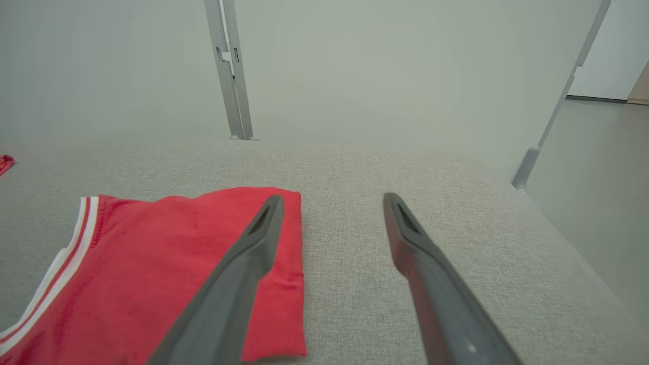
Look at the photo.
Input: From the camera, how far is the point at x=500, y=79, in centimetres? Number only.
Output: 70.4
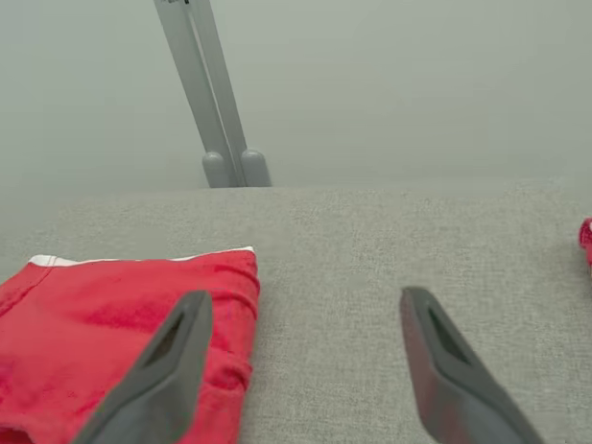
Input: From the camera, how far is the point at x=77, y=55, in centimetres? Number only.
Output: 72.4
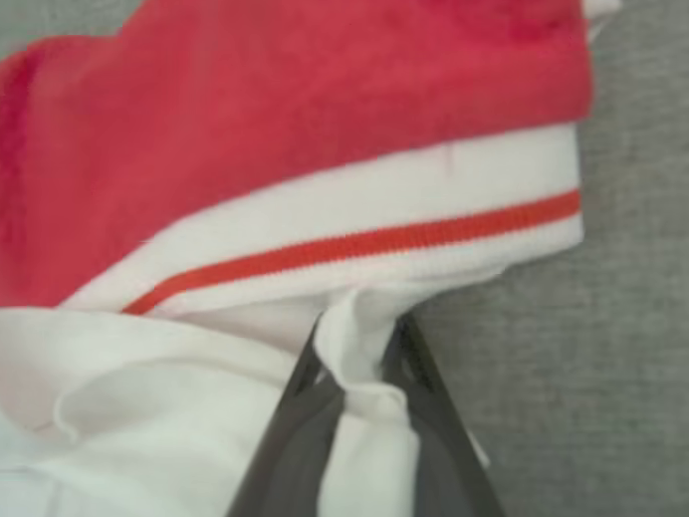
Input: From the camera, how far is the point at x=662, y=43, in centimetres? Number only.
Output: 7.6
